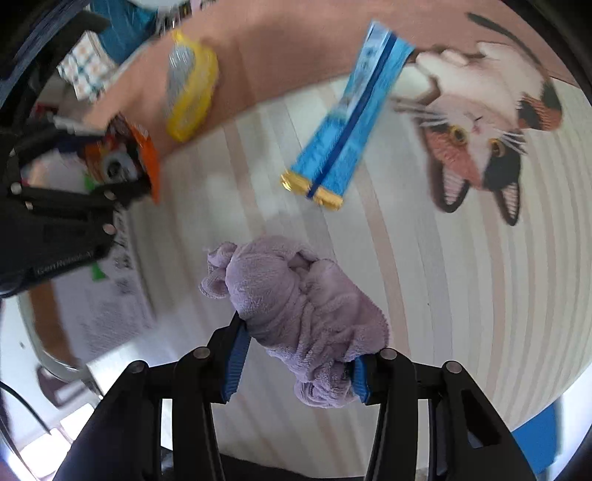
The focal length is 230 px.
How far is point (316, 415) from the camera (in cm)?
18.2
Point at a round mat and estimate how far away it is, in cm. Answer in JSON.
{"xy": [463, 296], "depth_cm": 13.9}
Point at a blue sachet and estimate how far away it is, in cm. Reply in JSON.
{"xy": [348, 137], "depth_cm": 14.1}
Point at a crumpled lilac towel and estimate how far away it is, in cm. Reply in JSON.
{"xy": [296, 303], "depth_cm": 9.7}
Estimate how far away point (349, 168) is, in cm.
14.6
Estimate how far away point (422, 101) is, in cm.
12.7
